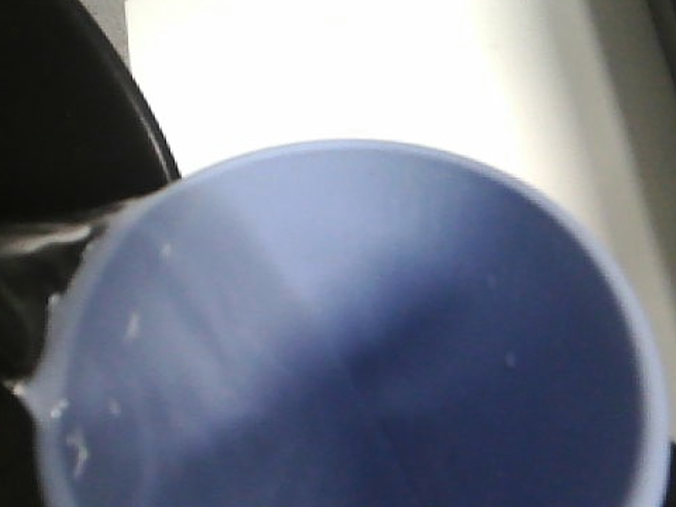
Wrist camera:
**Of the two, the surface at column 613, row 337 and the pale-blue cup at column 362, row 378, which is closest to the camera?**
The surface at column 613, row 337

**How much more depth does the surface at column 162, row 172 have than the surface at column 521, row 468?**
About 0.05 m

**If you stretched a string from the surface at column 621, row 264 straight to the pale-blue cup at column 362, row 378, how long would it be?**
About 0.24 m

